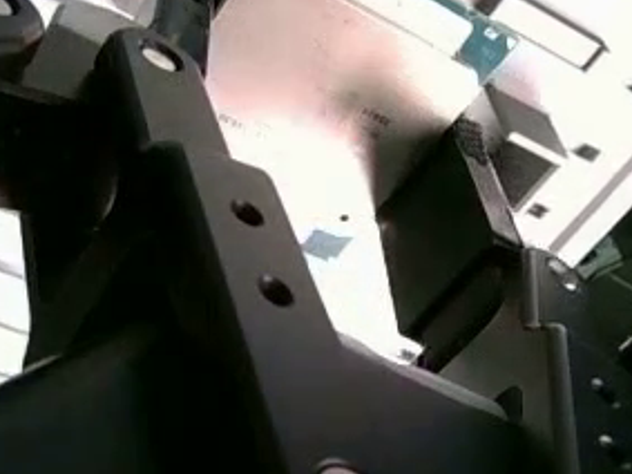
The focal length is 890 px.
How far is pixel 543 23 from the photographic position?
377 millimetres

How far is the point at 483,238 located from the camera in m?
0.138

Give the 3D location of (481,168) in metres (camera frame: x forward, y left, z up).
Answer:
(0.150, -0.027, 0.011)

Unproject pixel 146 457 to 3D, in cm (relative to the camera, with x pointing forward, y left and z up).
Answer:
(7.1, 1.4, -1.8)

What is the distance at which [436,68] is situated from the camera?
0.146 meters

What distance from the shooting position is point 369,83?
146mm

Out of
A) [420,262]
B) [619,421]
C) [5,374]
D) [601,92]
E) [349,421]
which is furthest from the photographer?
[5,374]

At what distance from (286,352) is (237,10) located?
0.241ft

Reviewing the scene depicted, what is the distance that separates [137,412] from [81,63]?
0.188 feet

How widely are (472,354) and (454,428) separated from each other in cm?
3.1

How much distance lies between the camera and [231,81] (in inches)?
5.59

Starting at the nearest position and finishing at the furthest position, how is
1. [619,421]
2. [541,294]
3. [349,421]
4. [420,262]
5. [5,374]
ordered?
[349,421] → [619,421] → [541,294] → [420,262] → [5,374]

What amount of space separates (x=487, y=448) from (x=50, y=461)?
4.9 centimetres

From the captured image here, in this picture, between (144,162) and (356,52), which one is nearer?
(144,162)

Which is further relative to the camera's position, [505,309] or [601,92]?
[601,92]

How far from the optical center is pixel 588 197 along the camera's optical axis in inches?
18.25

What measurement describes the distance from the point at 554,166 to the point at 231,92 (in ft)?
0.910

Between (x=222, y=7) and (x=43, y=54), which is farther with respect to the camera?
(x=222, y=7)

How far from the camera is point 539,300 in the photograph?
0.120m

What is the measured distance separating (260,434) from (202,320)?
15 mm

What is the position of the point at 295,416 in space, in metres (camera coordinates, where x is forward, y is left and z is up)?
(0.071, 0.002, -0.014)

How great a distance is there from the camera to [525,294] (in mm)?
123

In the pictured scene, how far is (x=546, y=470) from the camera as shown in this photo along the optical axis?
3.56 inches
